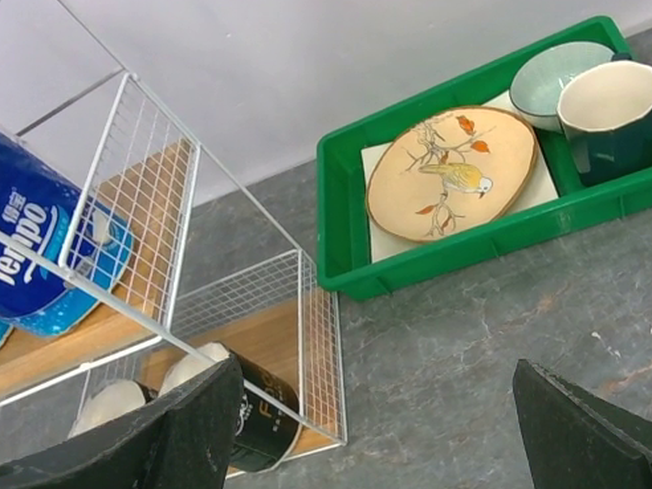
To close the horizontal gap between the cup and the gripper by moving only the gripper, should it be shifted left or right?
right
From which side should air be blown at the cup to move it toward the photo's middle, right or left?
right
